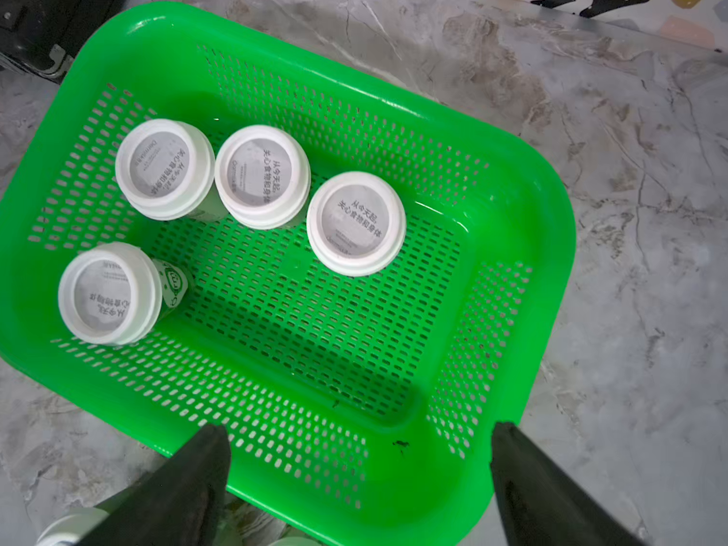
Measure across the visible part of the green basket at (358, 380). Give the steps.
Physical size ~ 37.4 cm
Opposite edges: (17, 170), (531, 384)
Apparent size = sqrt((531 - 17)**2 + (384 - 170)**2) = 557 px
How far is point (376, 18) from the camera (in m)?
0.34
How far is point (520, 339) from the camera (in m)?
0.20
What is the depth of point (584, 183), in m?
0.31
